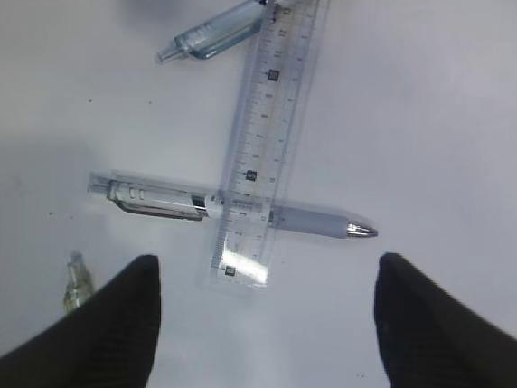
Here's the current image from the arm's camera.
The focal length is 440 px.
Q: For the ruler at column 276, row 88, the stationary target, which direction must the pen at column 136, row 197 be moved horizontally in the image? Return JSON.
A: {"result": "right"}
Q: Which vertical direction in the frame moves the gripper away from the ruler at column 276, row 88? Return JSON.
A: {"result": "down"}
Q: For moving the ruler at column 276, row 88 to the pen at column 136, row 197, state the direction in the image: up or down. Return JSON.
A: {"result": "down"}
